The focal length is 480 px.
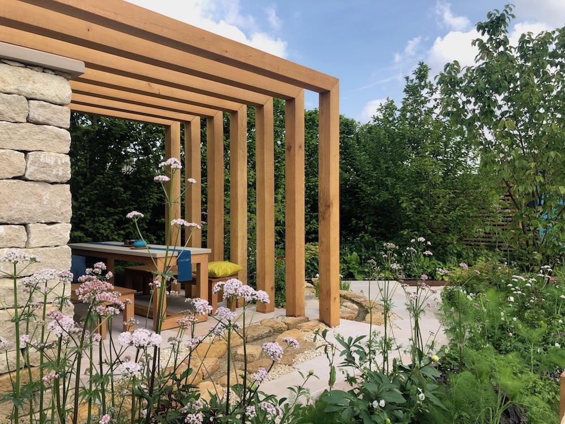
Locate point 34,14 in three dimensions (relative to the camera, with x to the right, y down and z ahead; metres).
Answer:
(-1.53, -1.21, 2.99)

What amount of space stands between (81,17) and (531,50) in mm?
5597

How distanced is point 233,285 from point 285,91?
3.63 metres

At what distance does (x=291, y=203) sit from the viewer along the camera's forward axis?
5035 mm

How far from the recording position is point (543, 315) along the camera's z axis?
4418 mm

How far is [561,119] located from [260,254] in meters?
4.17

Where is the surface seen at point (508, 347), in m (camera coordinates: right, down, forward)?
(1.69, 1.01, 3.62)

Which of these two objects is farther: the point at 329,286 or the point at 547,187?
the point at 547,187

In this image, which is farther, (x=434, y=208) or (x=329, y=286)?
(x=434, y=208)

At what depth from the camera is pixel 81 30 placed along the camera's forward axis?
3225mm

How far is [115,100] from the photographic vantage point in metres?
5.43

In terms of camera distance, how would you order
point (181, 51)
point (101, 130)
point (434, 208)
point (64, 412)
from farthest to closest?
point (434, 208)
point (101, 130)
point (181, 51)
point (64, 412)

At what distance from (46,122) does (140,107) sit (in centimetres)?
311

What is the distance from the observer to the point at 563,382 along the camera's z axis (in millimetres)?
2160

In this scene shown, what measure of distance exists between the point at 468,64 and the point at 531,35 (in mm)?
815

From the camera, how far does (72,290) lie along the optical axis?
4.62 meters

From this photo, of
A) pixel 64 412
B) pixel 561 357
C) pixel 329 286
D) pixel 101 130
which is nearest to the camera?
pixel 64 412

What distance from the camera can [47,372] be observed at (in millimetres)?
2492

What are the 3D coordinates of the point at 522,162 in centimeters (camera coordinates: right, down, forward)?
(291, -60, 589)

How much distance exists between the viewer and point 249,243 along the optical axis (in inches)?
279

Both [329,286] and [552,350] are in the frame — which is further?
[329,286]

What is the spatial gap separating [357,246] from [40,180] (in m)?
7.39

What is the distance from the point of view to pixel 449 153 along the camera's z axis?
9.38 meters
